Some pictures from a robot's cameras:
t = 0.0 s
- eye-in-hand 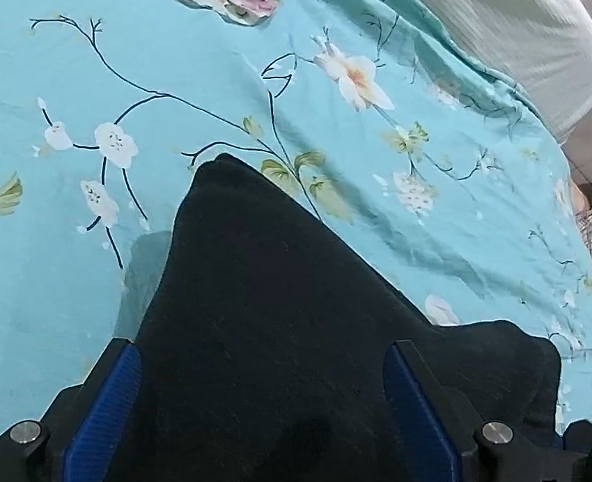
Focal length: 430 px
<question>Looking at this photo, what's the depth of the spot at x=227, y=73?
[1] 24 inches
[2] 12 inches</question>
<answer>2</answer>
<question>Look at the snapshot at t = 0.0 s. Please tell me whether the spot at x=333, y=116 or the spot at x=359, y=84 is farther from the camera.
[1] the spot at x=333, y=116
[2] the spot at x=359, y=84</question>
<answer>2</answer>
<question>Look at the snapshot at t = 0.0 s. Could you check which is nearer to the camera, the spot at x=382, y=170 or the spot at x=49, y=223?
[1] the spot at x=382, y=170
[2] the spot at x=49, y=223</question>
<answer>2</answer>
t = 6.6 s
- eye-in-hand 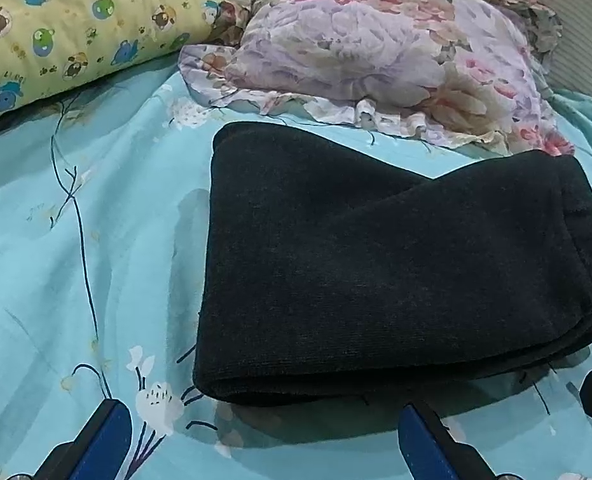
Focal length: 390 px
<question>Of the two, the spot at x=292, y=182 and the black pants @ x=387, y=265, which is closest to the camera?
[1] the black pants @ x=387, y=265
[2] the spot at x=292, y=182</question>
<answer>1</answer>
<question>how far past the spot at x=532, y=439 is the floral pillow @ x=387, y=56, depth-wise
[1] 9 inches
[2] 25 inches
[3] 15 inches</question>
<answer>1</answer>
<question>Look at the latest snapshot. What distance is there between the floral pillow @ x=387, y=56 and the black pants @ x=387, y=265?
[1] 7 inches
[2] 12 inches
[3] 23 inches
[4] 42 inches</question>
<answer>2</answer>
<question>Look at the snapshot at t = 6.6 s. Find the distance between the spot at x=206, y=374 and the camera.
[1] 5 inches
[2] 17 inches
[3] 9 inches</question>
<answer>1</answer>
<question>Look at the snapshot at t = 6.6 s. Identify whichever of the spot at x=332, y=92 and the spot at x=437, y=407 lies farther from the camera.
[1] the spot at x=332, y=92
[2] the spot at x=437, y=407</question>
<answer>1</answer>
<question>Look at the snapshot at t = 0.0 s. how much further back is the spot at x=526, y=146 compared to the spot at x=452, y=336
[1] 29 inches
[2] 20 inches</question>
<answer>2</answer>
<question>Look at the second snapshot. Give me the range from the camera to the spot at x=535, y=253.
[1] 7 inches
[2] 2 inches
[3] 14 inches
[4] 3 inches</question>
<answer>1</answer>
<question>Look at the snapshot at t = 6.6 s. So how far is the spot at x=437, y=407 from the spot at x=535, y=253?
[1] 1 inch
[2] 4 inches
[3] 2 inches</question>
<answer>2</answer>
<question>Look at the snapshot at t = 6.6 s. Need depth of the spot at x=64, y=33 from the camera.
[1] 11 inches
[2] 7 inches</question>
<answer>1</answer>
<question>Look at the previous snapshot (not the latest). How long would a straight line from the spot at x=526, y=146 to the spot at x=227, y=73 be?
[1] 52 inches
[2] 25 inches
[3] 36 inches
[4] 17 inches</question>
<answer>2</answer>
